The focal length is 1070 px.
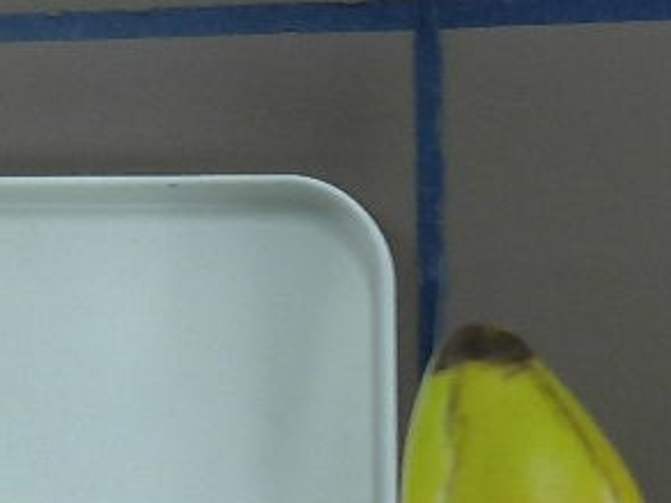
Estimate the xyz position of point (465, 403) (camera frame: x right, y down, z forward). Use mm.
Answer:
(16, 19, 135)

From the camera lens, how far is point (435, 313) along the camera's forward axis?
34.8 centimetres

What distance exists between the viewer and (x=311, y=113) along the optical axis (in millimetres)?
362

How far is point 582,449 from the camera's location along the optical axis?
5.15 inches

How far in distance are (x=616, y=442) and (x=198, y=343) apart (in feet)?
0.475

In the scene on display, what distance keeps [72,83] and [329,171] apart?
0.098 metres

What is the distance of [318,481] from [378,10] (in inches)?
6.17

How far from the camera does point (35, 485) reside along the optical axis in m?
0.392

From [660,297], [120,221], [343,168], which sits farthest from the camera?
[120,221]

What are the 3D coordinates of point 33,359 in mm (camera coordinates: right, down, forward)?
(-106, 39, 392)

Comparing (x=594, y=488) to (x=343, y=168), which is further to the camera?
(x=343, y=168)

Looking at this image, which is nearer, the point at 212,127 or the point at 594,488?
the point at 594,488

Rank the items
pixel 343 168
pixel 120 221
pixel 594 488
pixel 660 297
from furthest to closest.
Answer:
1. pixel 120 221
2. pixel 343 168
3. pixel 660 297
4. pixel 594 488

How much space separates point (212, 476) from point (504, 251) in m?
0.127

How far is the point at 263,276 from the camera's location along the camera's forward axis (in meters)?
0.365

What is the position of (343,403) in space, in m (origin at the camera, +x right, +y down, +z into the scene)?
(0.003, 0.050, 0.355)

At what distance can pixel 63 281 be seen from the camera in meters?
0.389

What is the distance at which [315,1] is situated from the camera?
1.185 ft

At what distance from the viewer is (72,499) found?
0.387 m

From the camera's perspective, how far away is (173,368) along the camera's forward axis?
375 mm

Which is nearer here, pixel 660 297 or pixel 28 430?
pixel 660 297

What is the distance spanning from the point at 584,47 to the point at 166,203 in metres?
0.149
